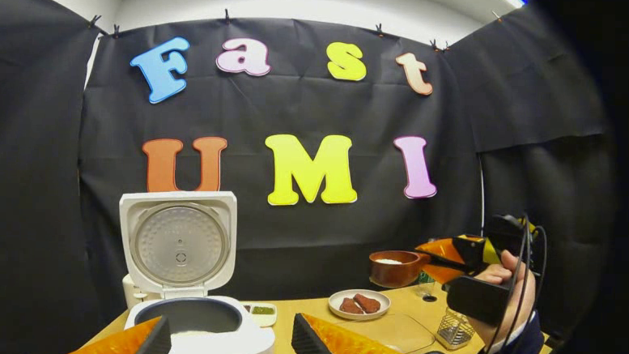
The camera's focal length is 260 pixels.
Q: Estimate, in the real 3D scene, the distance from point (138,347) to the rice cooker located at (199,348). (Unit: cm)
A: 23 cm
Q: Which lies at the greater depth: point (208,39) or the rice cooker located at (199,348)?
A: Point (208,39)
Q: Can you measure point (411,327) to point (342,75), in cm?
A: 111 cm
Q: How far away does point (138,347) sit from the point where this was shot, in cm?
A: 7 cm
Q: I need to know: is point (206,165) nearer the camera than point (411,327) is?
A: No
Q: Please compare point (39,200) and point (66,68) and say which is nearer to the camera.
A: Point (39,200)
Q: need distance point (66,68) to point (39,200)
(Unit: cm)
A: 63 cm
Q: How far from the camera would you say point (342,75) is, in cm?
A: 110 cm
